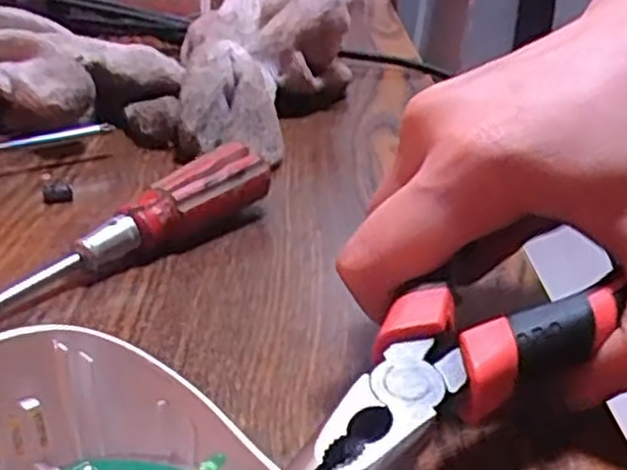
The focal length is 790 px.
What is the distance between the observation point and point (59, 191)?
0.315m

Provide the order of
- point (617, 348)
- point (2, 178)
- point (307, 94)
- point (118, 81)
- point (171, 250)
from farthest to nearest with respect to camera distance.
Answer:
point (307, 94) → point (118, 81) → point (2, 178) → point (171, 250) → point (617, 348)

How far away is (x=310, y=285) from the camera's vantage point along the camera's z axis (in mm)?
259

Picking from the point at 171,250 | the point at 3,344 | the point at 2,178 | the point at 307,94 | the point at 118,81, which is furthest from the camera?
the point at 307,94

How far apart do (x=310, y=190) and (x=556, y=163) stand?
15.8 centimetres

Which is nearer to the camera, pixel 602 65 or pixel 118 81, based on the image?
pixel 602 65

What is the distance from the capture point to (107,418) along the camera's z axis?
16.9cm

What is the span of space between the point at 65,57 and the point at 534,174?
0.271m

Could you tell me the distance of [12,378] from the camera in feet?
0.514

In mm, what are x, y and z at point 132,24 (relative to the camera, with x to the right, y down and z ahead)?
(-124, -144, 543)

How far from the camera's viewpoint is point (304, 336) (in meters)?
0.233

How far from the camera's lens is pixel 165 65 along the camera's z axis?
1.308ft

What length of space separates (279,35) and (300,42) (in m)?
0.011

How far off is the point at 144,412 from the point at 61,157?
0.214m

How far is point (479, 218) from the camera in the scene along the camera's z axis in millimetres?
189

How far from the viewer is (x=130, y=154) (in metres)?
0.365

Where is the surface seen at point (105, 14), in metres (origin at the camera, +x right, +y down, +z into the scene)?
(-0.141, -0.149, 0.538)

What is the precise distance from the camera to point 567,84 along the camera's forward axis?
19.8 centimetres

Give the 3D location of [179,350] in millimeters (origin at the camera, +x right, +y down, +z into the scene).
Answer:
(-38, 33, 222)

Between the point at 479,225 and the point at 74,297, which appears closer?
the point at 479,225

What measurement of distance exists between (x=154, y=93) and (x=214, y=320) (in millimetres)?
191

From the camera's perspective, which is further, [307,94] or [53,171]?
[307,94]

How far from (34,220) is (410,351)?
180mm
